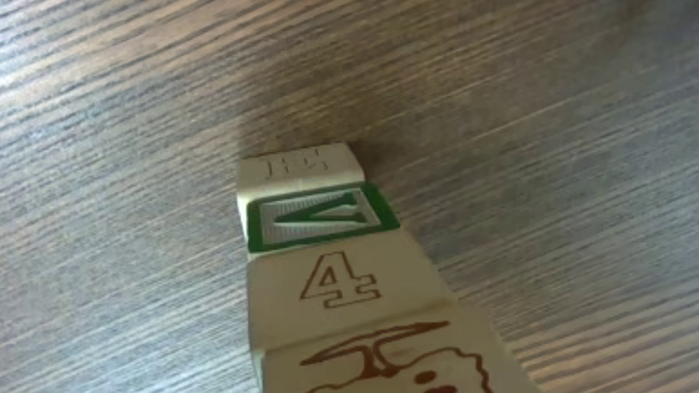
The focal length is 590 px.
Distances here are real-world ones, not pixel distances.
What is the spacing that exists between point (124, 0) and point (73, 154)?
0.042m

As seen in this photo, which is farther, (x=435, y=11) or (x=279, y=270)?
(x=435, y=11)

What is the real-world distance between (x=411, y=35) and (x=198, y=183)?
0.070 meters

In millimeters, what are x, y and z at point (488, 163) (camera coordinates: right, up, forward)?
(40, 9, 174)

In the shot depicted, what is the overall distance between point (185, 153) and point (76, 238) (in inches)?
1.59

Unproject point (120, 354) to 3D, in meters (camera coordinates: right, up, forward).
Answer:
(-0.071, -0.049, 0.178)

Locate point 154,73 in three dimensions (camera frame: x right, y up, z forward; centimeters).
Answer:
(-5.0, 3.1, 15.3)

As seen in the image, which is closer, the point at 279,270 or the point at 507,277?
the point at 279,270

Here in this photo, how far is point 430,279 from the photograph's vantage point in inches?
3.59

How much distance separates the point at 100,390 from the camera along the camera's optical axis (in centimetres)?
18.2

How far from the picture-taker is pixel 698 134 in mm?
181

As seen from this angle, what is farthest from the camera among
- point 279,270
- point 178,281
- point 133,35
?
point 178,281

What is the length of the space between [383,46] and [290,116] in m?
0.031

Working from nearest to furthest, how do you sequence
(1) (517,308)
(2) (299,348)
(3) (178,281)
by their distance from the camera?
1. (2) (299,348)
2. (3) (178,281)
3. (1) (517,308)

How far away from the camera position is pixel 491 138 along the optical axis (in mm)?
172

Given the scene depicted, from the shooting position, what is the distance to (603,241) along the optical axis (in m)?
0.189

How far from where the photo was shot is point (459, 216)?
7.04 inches

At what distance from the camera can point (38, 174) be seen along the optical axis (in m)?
0.157

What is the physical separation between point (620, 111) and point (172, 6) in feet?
0.418

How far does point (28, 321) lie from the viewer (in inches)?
6.73

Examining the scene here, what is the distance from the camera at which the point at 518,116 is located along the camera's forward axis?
0.171 metres

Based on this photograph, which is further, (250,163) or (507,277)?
(507,277)

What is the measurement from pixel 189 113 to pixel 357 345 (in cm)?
10.0
